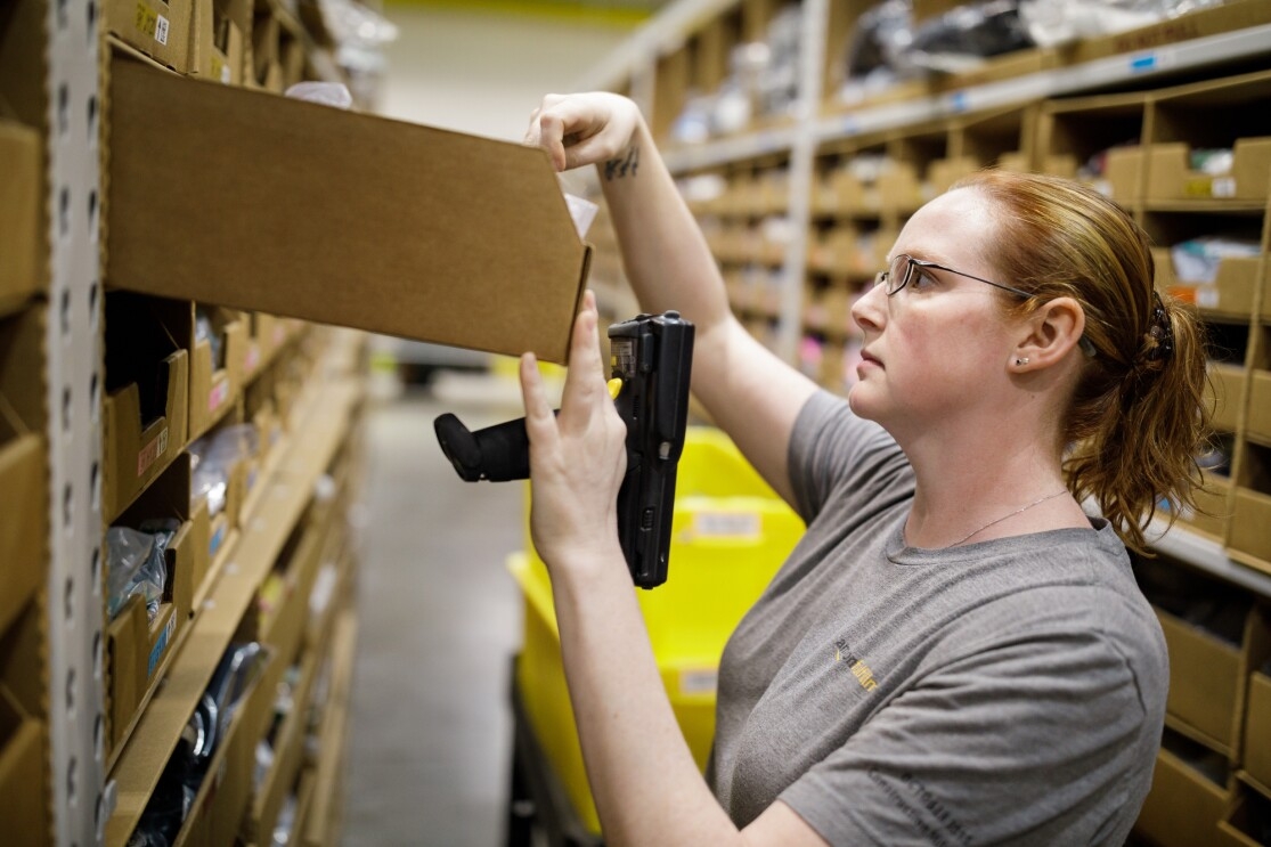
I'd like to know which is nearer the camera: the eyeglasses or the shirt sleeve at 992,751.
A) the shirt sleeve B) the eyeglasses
A) the shirt sleeve
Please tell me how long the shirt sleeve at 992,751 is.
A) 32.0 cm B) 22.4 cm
B) 22.4 cm
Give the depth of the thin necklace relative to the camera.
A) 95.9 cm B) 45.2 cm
A) 95.9 cm
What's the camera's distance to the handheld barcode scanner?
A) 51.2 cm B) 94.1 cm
B) 94.1 cm
